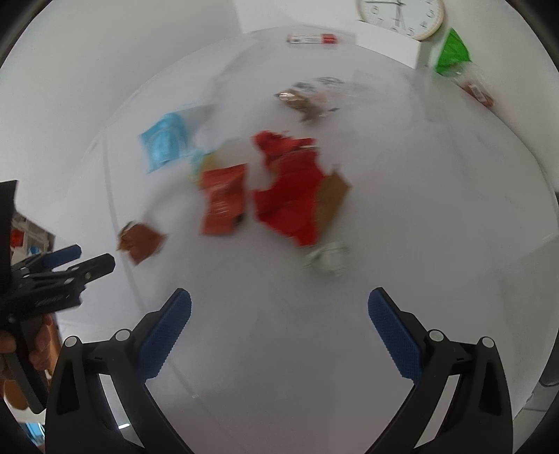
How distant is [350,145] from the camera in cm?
25.5

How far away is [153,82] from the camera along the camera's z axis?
480 mm

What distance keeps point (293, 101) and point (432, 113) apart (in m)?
0.253

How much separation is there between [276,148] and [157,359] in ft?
0.684

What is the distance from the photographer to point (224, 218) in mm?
215

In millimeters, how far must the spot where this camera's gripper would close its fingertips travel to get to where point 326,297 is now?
77

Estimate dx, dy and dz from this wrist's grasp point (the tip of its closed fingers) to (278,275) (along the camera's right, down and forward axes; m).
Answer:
(-0.001, 0.007, 0.073)

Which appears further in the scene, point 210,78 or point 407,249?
point 210,78

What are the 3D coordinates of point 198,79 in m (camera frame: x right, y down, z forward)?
(-0.199, -0.374, 0.411)

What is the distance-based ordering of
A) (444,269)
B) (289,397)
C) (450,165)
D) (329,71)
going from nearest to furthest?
(289,397)
(444,269)
(450,165)
(329,71)

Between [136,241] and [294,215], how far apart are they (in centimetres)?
19.3

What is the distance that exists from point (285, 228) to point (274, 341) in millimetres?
107

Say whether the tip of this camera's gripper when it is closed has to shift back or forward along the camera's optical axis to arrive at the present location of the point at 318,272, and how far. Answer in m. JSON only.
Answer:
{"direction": "forward", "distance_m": 0.069}

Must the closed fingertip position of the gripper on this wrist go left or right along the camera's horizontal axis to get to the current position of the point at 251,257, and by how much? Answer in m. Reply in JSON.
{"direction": "left", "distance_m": 0.029}

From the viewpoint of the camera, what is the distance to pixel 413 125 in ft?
0.854

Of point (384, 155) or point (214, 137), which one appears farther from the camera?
point (214, 137)

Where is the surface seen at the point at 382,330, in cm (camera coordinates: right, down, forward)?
(5.1, 5.0, 8.9)

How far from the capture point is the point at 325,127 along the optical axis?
0.273 metres

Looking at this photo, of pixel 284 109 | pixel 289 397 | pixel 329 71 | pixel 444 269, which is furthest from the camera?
pixel 329 71

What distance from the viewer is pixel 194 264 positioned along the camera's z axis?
218 mm

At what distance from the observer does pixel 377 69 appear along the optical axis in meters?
0.345

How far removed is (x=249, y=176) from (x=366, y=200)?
0.456 feet

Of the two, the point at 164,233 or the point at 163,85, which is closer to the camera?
the point at 164,233

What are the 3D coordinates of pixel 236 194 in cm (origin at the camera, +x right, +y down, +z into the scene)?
(-4.6, -3.8, 23.0)

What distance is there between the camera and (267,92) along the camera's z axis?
0.332 meters

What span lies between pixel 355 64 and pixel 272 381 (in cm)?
57.5

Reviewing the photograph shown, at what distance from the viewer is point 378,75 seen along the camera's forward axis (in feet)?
1.088
